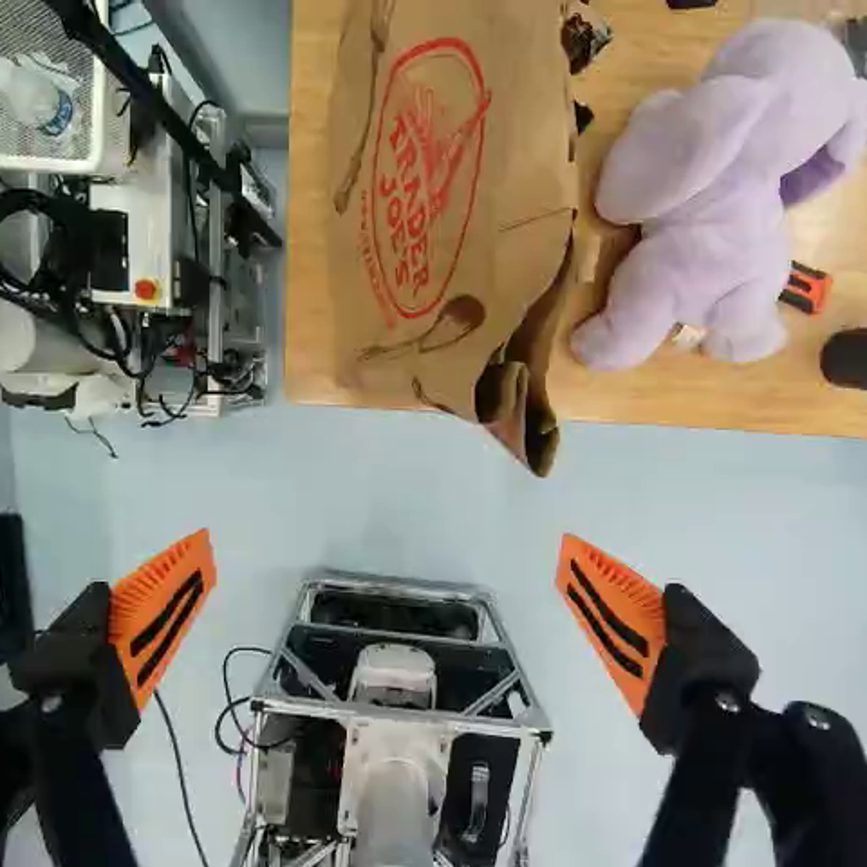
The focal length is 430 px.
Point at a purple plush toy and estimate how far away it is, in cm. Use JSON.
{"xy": [703, 181], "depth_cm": 36.8}
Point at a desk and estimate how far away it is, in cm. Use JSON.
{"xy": [313, 181], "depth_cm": 49.2}
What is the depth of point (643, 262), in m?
0.425
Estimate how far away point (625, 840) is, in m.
1.476
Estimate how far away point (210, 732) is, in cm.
142.8
